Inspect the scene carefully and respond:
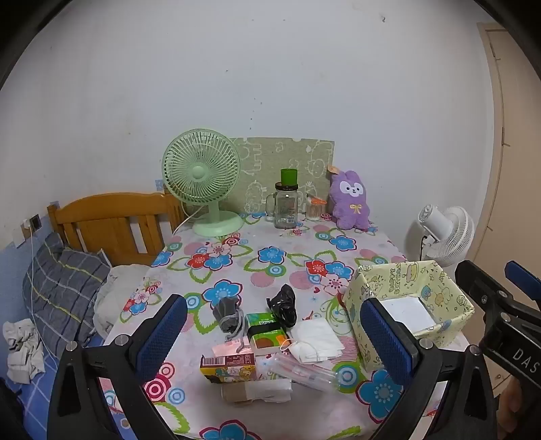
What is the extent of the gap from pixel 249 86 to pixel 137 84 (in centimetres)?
45.1

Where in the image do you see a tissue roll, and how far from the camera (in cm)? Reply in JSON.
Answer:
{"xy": [260, 392], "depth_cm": 21.7}

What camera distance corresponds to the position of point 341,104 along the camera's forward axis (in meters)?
0.608

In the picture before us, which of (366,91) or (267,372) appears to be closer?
(267,372)

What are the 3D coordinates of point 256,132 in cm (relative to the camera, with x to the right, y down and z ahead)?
(-5.7, -35.8, 65.6)

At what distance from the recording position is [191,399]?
20.8cm

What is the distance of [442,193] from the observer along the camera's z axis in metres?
0.771

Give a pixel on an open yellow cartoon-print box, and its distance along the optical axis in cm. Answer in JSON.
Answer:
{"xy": [409, 304], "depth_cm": 34.8}

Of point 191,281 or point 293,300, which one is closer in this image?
point 293,300

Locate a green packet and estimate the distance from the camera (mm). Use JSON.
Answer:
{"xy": [265, 330], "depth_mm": 299}

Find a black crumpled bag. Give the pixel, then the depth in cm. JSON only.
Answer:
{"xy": [282, 304], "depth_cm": 30.3}

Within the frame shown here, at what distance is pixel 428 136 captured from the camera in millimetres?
648

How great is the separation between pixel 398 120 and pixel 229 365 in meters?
0.930

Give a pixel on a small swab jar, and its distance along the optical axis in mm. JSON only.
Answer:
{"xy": [314, 208], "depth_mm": 708}

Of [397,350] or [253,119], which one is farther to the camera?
[253,119]

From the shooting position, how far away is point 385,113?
2.020 ft

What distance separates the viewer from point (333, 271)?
476 millimetres

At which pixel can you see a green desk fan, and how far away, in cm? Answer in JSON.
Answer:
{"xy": [202, 182], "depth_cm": 50.4}

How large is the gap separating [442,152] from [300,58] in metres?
0.752

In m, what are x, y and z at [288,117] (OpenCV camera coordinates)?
(0.055, -0.411, 0.633)

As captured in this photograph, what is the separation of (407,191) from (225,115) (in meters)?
0.803

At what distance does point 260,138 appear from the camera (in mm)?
668

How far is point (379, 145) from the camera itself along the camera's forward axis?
2.230ft
